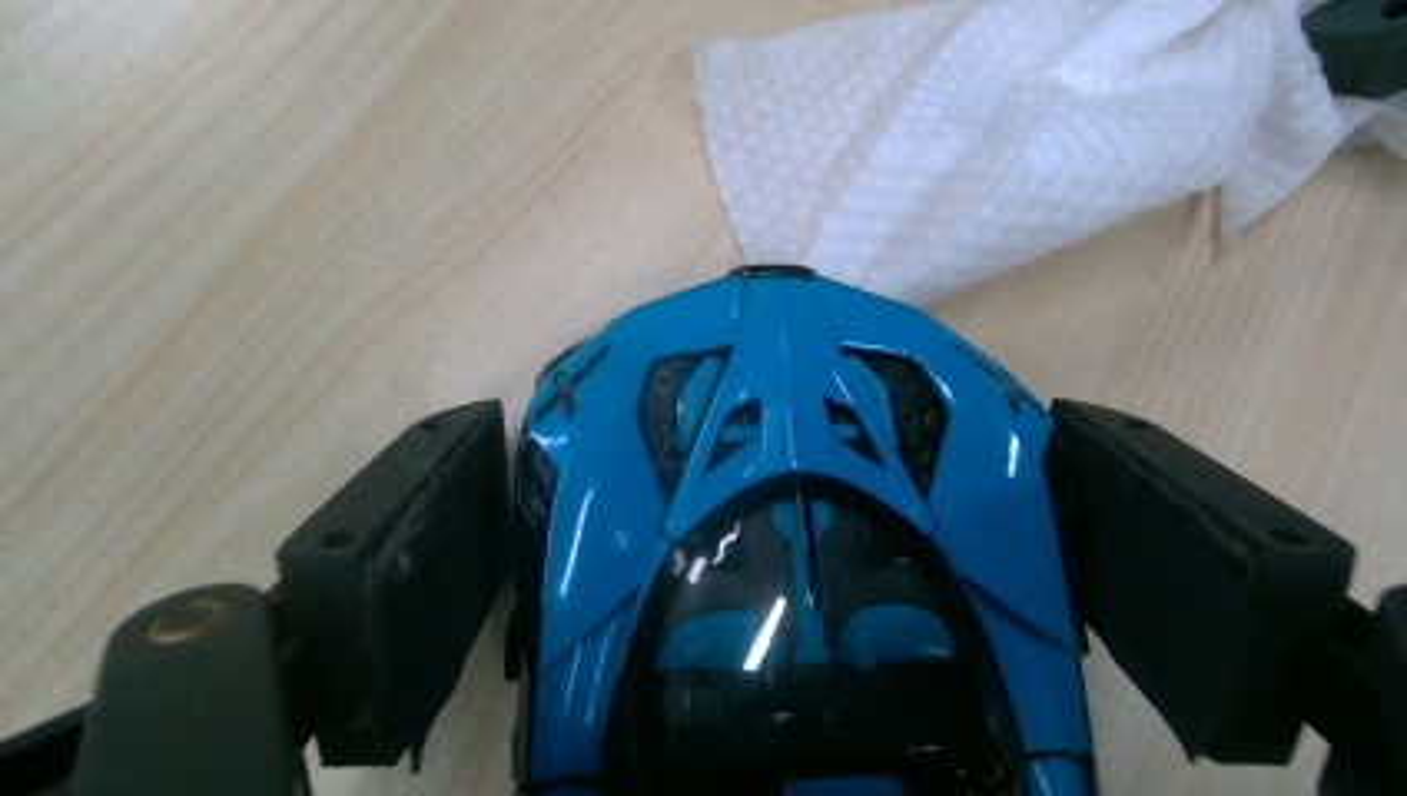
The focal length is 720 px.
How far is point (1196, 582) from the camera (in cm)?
6.6
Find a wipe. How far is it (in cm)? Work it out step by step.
Location: (940, 137)
Opposite edges: (722, 190), (1322, 78)
Apparent span = sqrt((1322 - 722)**2 + (190 - 78)**2) = 610 px
Physical span ~ 9.9 cm
Distance from the camera = focal length * physical span / apparent span = 720 * 9.9 / 610 = 11.7 cm
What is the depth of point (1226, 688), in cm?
6.3
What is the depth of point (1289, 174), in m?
0.122
